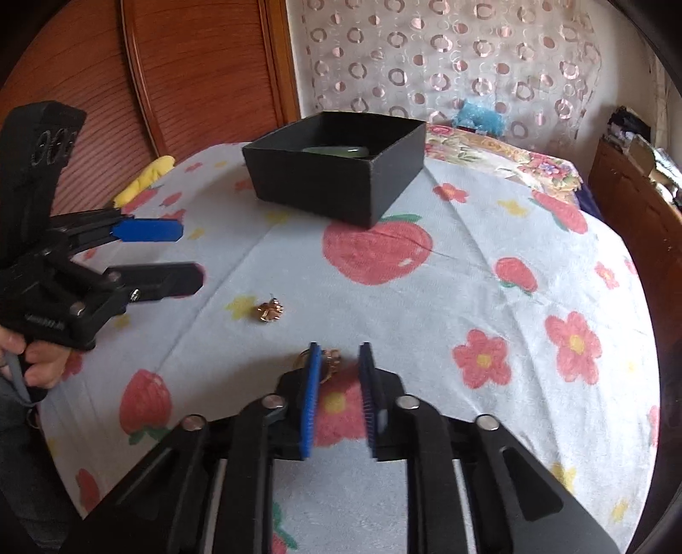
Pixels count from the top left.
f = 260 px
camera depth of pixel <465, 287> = 6.0 inches
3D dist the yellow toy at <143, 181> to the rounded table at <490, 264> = 29.0 inches
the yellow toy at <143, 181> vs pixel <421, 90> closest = The yellow toy at <143, 181>
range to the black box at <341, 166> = 6.4 inches
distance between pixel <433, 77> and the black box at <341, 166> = 77.4 inches
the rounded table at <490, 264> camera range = 6.3 inches
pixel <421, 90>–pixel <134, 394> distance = 84.7 inches
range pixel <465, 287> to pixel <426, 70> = 79.3 inches
